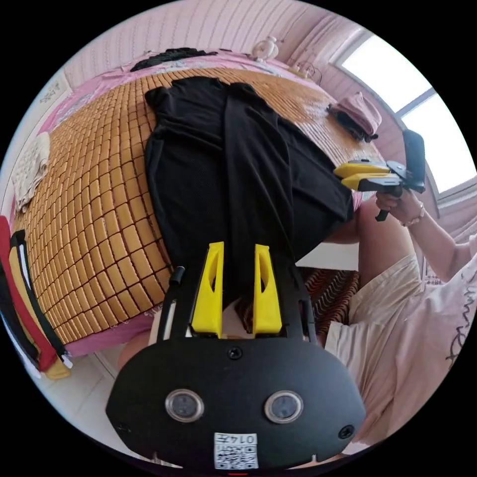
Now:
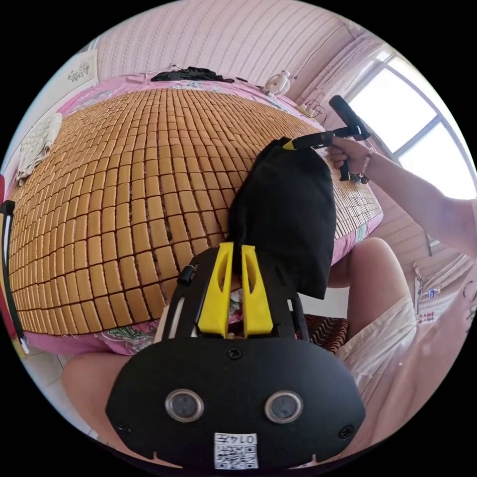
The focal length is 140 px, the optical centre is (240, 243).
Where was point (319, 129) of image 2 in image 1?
[316, 89]
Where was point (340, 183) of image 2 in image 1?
[344, 143]
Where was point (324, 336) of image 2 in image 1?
[338, 288]
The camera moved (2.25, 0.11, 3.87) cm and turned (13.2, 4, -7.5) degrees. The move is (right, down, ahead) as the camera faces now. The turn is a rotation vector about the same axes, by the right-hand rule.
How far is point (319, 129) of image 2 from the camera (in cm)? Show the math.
Same point in image 1: (316, 89)
Lens distortion: too large to triangulate
Depth ≈ 94.5 cm
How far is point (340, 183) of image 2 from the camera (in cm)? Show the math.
Same point in image 1: (344, 143)
Lens distortion: too large to triangulate
Depth ≈ 53.0 cm
